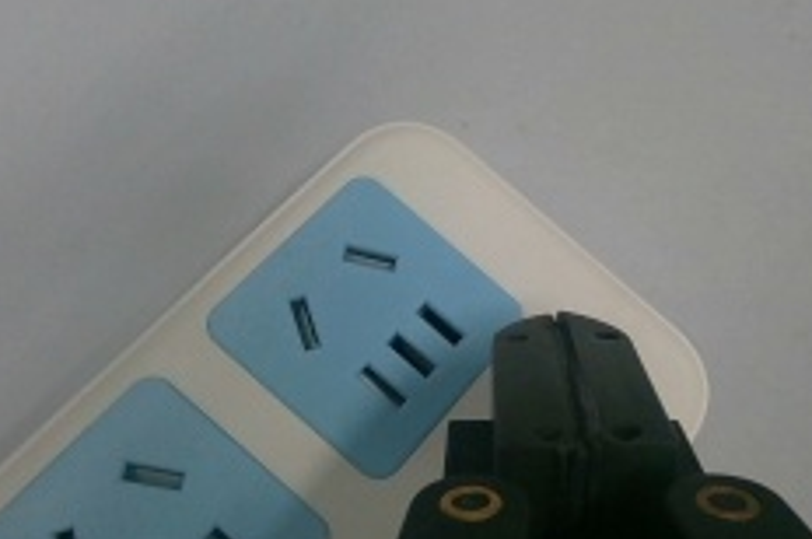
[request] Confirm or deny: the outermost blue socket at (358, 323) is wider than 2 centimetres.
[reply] Yes.
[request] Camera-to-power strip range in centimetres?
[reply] 10.1
